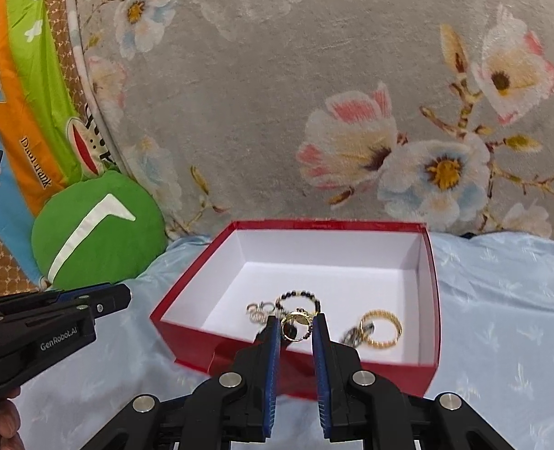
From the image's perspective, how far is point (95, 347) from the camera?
0.382 m

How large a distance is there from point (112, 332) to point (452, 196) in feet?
2.166

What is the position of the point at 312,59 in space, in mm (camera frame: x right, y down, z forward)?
(49, -258, 382)

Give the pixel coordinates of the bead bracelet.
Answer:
(298, 294)

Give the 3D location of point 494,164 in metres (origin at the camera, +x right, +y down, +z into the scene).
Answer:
(0.373, -0.117, 0.380)

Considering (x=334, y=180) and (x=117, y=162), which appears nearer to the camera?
(x=334, y=180)

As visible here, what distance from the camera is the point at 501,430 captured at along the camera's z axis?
0.164 metres

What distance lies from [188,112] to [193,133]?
1.71 inches

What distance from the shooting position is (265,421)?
0.062 m

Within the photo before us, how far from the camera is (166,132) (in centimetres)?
53.4

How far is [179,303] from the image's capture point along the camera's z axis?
0.366 m

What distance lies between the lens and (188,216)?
0.653 metres

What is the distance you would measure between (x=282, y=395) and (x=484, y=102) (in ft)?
1.673

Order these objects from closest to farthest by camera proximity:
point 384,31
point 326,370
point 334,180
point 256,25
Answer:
point 326,370 → point 384,31 → point 256,25 → point 334,180

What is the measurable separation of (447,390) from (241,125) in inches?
20.06

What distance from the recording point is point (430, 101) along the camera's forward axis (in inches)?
14.32

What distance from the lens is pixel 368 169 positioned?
0.470 metres

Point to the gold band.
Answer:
(380, 329)

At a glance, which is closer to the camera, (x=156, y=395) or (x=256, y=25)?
(x=156, y=395)
